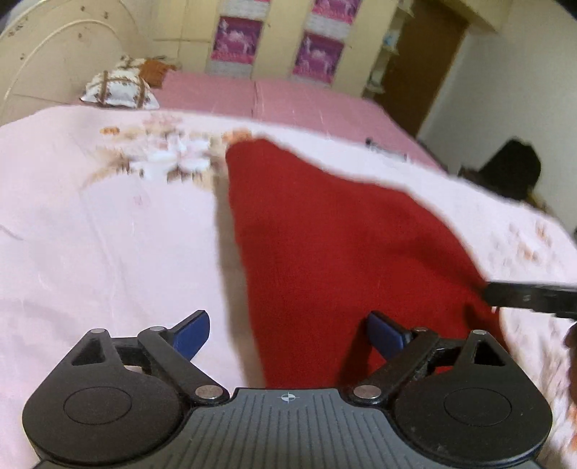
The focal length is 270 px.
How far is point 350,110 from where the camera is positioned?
4.972 feet

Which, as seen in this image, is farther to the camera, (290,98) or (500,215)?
(290,98)

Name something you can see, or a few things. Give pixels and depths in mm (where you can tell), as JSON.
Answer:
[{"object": "red woollen garment", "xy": [343, 245], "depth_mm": 190}, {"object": "curved cream headboard", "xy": [54, 54]}, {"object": "plain pink sheet", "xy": [289, 97], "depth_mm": 1368}, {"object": "pale pink floral bedspread", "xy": [90, 235], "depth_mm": 199}, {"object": "patterned white pillow", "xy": [119, 90], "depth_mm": 827}]

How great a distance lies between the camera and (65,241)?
7.25 inches

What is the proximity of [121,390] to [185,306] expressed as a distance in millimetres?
134

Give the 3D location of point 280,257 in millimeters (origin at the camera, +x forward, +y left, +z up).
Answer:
(181, 6, -4)

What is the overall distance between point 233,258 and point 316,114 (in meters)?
1.249

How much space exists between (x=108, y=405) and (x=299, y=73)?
8.710 ft

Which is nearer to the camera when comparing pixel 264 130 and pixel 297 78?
pixel 264 130

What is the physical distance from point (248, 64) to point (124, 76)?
144.7 centimetres

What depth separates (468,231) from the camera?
40.5 centimetres

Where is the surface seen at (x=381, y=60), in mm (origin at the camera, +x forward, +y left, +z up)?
(2341, -1039, 2127)

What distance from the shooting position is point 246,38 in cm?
177.4

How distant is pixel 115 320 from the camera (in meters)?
0.164

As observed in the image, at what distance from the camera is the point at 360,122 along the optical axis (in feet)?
4.495

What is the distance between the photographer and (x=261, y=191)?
223 millimetres

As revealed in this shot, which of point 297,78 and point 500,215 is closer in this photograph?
point 500,215

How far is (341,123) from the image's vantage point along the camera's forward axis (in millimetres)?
1258
